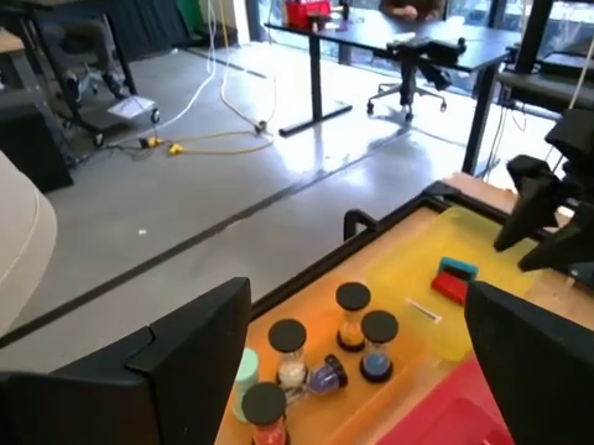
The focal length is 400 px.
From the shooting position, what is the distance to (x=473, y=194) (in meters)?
0.861

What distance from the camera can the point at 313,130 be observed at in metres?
3.181

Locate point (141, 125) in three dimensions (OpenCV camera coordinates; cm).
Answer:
(-127.2, -79.9, 336.8)

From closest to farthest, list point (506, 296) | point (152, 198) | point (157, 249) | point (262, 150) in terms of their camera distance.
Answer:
point (506, 296)
point (157, 249)
point (152, 198)
point (262, 150)

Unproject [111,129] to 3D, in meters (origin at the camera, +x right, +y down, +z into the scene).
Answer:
(-1.467, -0.743, 3.266)

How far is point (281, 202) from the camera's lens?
7.884ft

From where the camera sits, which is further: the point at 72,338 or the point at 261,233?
the point at 261,233

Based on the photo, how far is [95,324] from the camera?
171.1 cm

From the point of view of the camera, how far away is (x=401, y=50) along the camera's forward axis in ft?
6.535

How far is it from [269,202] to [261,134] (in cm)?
96.1

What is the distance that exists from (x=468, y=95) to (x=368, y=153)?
4.184 feet

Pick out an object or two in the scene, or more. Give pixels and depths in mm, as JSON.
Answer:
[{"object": "yellow tray", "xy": [479, 241], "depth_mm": 735}]

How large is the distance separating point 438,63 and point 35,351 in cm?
214.4

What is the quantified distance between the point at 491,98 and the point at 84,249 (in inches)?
91.10

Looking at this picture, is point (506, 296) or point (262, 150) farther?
point (262, 150)

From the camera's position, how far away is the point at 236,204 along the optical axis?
7.908 feet

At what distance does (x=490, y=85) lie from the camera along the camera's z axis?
6.803ft

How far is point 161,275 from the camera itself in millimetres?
1945
